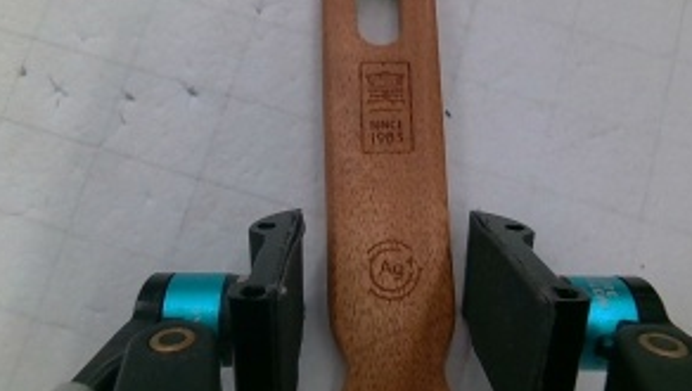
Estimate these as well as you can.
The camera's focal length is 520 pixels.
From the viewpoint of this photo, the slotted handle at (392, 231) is 10.4 centimeters away.
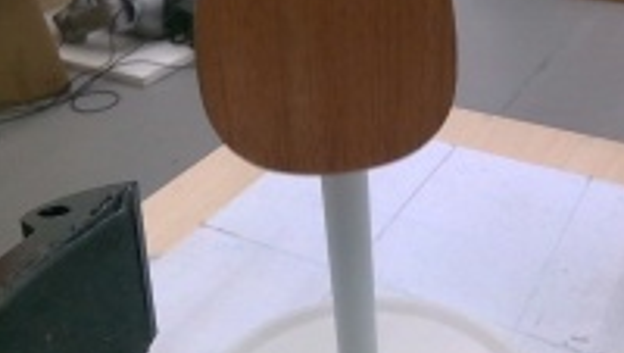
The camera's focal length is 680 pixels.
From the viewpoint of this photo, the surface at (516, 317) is 42.5 centimeters away.
